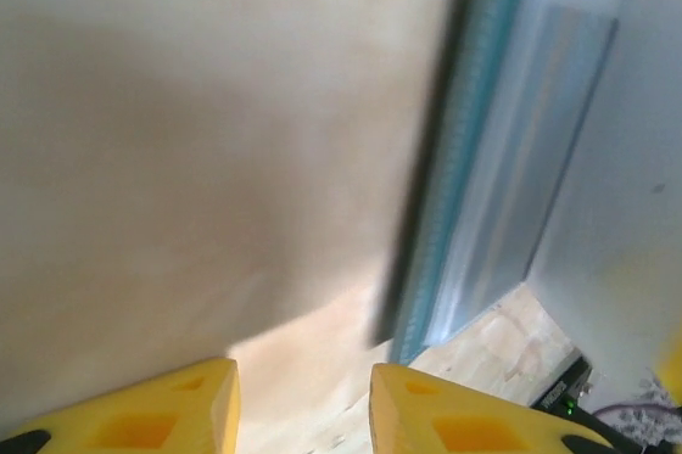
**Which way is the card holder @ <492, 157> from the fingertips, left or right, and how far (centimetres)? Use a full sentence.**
To line the gripper up with the card holder @ <492, 157>, it needs to move 4.4 centimetres right.

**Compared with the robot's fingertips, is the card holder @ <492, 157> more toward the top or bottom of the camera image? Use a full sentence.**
The card holder @ <492, 157> is nearer the top of the camera image than the robot's fingertips.

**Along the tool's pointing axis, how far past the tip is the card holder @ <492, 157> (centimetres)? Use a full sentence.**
Projected onto the approach axis, the distance from the fingertips to the card holder @ <492, 157> comes to 3.7 centimetres.

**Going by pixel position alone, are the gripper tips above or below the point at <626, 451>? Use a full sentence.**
The gripper tips appear above the point at <626, 451> in the image.

